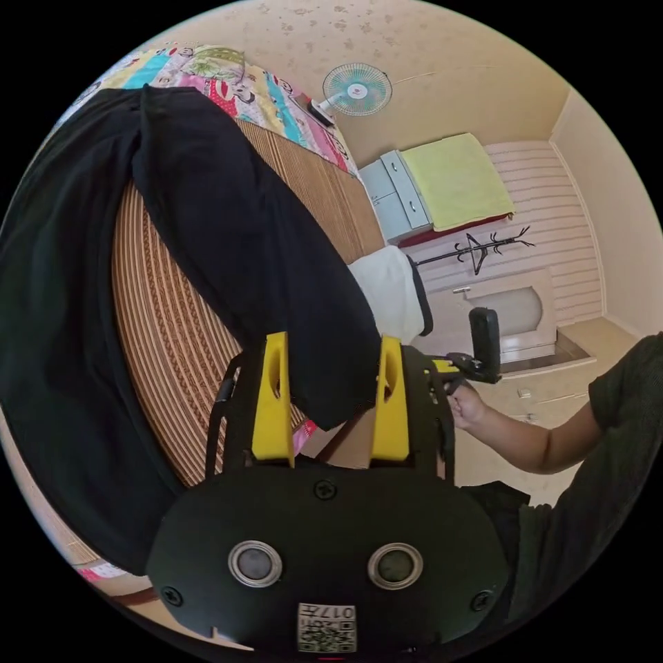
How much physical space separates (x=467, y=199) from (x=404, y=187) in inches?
24.33

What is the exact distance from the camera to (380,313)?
0.605 metres

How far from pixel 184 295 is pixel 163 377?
13.2 centimetres

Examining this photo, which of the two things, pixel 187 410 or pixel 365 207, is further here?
pixel 365 207

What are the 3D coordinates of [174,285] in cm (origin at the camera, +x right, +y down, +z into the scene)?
(-25.4, -8.3, 24.1)

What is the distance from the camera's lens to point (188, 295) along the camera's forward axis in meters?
0.259

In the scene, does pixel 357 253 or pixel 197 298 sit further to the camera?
pixel 357 253

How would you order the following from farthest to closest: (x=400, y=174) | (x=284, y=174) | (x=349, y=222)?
(x=400, y=174) > (x=349, y=222) > (x=284, y=174)

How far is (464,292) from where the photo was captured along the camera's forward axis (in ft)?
5.909

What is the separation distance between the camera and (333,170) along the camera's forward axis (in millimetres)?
650

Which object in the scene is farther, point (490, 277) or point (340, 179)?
point (490, 277)

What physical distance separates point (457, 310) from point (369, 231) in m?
1.663

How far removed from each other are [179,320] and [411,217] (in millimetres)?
1927

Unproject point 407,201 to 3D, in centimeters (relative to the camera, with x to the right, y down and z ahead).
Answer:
(69.0, -126.7, 147.3)

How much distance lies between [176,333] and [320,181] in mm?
664

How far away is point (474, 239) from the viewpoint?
1.513 metres

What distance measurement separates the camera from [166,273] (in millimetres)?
230

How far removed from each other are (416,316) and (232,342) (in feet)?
2.125

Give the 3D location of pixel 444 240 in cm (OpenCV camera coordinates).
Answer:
(113.8, -99.4, 166.4)

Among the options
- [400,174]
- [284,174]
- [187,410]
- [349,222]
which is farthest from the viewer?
[400,174]

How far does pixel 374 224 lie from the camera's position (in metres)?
0.857

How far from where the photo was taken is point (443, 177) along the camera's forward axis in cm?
129.3

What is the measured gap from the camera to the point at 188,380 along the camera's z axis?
9.61 inches
